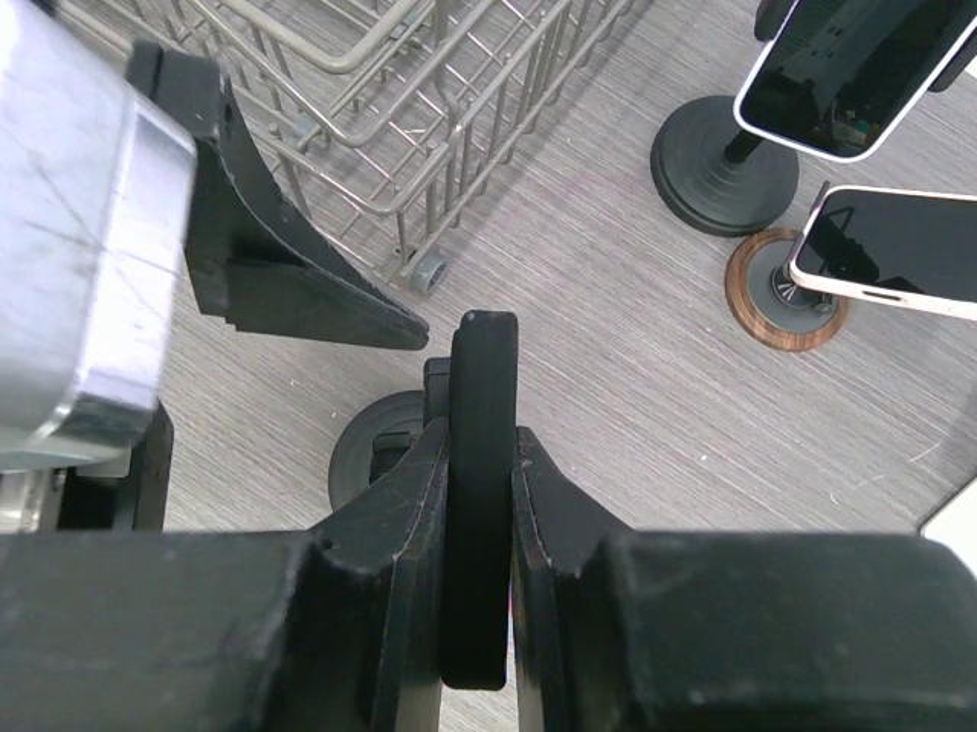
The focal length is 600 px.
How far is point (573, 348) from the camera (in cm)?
41.2
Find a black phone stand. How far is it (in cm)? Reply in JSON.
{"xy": [727, 183], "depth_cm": 42.9}
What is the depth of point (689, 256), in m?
0.435
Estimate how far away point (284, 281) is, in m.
0.169
